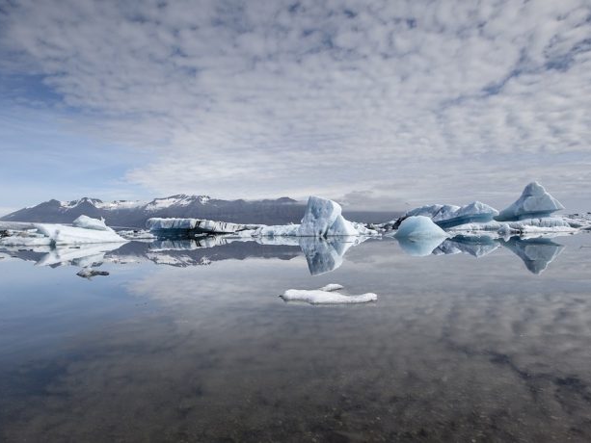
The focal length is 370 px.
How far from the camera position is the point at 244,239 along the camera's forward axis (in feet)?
124

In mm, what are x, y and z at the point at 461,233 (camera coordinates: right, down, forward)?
(18988, 1419, 41736)

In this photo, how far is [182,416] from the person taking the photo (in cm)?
292

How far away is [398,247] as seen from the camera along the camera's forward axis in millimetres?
22606

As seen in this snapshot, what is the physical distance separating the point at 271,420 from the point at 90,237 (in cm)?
3130

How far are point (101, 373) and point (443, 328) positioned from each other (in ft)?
13.9

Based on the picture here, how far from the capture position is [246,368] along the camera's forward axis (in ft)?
12.7

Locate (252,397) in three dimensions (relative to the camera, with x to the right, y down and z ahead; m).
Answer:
(-0.37, 1.52, 3.20)

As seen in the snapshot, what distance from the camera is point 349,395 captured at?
318 cm

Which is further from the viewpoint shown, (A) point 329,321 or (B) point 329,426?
(A) point 329,321

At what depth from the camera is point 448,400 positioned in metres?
3.02

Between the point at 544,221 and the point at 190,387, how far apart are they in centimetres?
4941

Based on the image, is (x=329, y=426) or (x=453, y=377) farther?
(x=453, y=377)

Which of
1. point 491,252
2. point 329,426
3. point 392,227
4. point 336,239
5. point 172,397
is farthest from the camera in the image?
point 392,227

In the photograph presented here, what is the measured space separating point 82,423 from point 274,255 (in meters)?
14.8

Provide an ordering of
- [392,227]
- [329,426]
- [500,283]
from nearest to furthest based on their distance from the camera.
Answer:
[329,426] < [500,283] < [392,227]

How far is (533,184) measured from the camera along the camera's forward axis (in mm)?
39920

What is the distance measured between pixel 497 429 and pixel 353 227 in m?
36.6

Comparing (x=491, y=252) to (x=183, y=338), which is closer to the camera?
(x=183, y=338)

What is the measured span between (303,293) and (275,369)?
3.52 m

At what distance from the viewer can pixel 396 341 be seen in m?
4.58

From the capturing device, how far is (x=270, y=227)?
146 feet

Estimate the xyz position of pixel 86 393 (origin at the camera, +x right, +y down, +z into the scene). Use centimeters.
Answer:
(-189, 157, 342)
